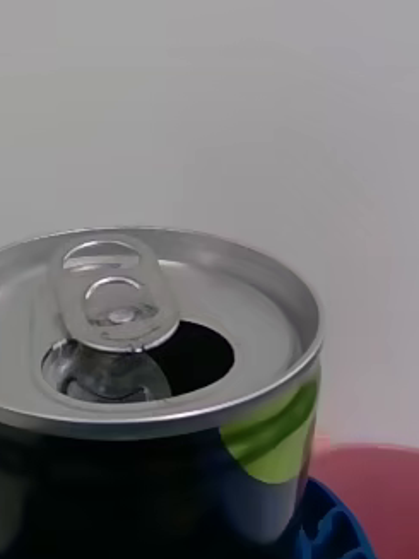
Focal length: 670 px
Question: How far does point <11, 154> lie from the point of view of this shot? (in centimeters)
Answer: It's about 26.7 centimeters away.

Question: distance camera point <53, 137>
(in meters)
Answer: That's 0.276 meters.

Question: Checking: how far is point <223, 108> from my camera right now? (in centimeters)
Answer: It's roughly 32.4 centimeters from the lens.

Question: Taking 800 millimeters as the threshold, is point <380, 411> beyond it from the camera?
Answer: No

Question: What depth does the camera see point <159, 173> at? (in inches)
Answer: 12.3 inches, roughly.

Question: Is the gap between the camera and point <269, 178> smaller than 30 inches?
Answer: Yes

